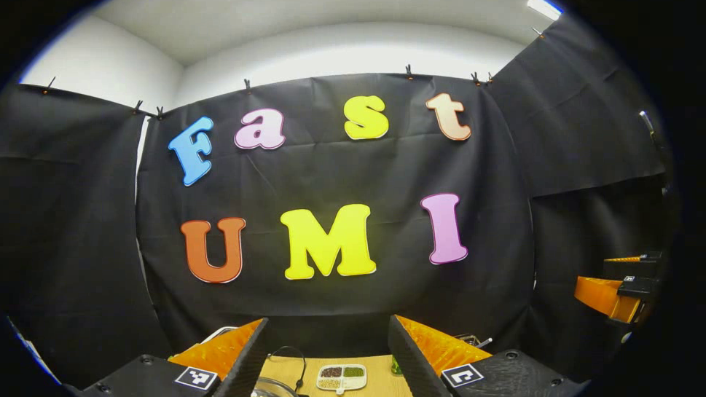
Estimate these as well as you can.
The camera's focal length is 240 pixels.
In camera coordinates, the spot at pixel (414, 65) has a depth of 1011 mm.
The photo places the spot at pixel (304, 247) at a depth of 797 mm.
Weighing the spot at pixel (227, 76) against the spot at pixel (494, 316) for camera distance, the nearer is the spot at pixel (494, 316).
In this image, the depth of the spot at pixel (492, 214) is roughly 813 mm.
